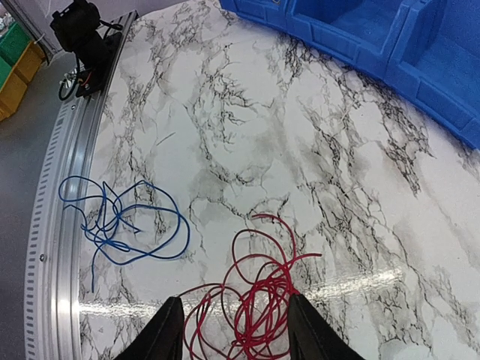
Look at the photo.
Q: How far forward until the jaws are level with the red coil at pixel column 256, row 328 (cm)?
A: 6.0 cm
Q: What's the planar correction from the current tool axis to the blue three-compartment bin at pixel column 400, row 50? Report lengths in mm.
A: 176 mm right; 116 mm up
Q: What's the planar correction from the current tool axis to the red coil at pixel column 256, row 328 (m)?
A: 0.018 m right; 0.116 m down
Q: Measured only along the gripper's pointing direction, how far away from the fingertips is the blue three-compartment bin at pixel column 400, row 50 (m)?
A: 0.186 m
